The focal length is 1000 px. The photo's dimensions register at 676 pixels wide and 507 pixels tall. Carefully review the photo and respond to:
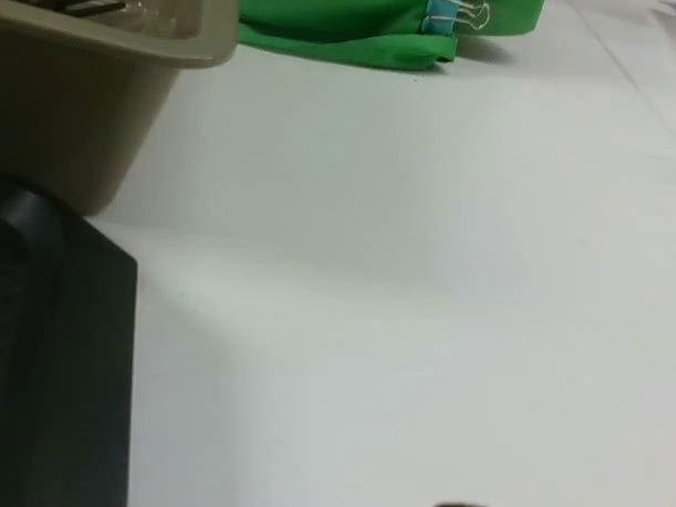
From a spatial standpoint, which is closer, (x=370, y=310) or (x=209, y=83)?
(x=370, y=310)

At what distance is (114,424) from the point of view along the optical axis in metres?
0.304

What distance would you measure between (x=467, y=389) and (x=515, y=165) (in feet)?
0.726

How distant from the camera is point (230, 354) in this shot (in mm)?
370

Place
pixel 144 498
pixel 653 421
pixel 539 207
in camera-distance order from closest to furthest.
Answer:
pixel 144 498 < pixel 653 421 < pixel 539 207

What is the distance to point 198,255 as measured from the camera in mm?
417

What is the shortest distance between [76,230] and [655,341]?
0.260 meters

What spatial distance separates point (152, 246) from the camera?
1.359 ft

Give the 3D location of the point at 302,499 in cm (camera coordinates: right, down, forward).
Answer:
(-1.1, 7.9, 31.8)

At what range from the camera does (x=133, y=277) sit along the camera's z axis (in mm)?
373

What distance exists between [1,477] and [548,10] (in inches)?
27.03

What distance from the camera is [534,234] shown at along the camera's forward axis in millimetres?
519

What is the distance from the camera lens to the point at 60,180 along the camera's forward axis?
0.404 m

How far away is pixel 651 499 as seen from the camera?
371mm

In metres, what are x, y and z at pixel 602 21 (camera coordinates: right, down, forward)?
(0.213, -0.188, 0.866)

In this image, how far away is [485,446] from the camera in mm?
368

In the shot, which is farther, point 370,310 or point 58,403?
point 370,310

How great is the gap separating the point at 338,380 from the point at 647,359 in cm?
15.2

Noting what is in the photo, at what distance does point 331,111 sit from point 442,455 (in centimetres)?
27.3

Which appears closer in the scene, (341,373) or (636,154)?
(341,373)

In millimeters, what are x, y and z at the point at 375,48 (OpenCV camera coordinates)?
(23, -127, 641)

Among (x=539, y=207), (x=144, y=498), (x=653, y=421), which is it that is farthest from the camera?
(x=539, y=207)

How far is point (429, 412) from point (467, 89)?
33.4cm
